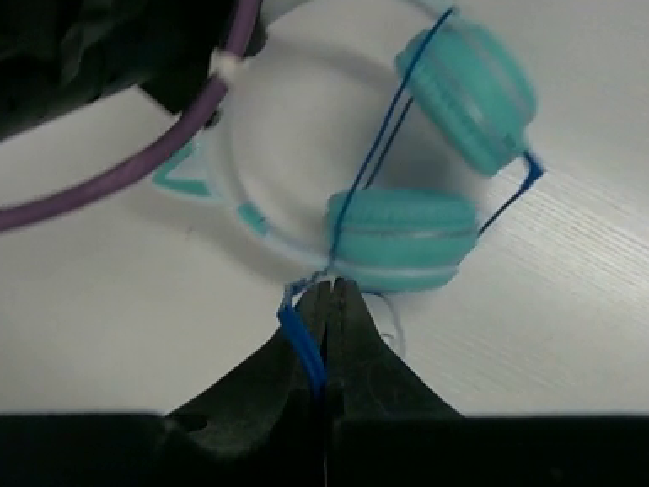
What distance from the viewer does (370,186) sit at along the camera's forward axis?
45.2 centimetres

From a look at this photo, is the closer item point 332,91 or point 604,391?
point 604,391

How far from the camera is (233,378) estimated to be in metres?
0.091

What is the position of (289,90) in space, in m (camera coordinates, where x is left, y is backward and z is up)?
(0.025, -0.467, 0.108)

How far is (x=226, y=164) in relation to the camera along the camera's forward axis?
388 mm

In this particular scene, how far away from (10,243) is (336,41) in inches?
10.56

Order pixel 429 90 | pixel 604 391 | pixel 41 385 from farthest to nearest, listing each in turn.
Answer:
1. pixel 41 385
2. pixel 604 391
3. pixel 429 90

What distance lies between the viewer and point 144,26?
252mm

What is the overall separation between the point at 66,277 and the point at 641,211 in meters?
0.391

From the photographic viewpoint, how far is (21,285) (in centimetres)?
46.9

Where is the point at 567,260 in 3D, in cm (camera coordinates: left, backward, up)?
(-16.0, -43.2, -1.1)

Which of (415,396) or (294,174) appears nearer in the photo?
(415,396)

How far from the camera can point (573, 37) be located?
45.0 centimetres

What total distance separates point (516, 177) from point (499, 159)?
0.103 meters

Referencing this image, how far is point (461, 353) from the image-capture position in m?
0.432

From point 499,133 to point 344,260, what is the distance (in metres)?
0.108

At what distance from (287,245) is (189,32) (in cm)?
16.7

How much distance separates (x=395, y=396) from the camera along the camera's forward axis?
0.084m

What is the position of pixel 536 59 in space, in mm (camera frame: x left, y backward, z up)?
(-148, -451, 128)

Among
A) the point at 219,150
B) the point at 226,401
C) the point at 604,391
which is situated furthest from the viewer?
the point at 604,391

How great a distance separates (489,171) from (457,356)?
0.138 meters

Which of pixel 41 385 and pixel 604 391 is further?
pixel 41 385

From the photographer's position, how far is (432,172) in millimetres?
448
